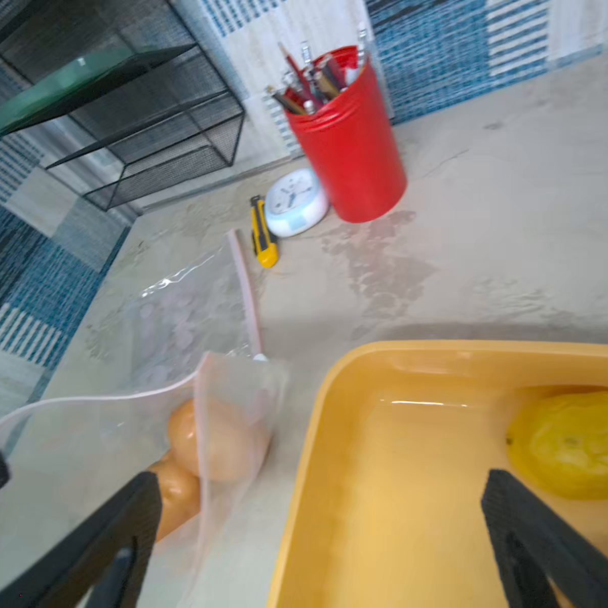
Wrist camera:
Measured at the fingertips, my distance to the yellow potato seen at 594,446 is 19.5 centimetres.
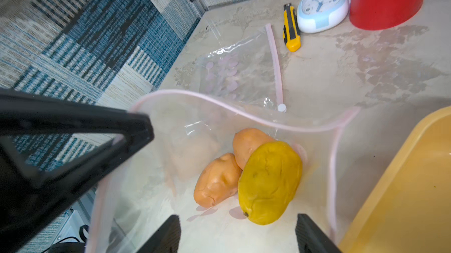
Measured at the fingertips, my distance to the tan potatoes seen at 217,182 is 15.9 centimetres.
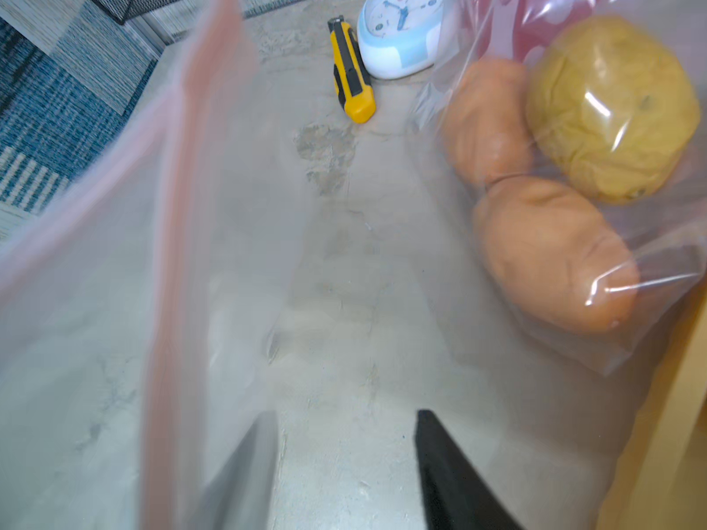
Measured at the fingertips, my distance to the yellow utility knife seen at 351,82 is 30.4 centimetres.
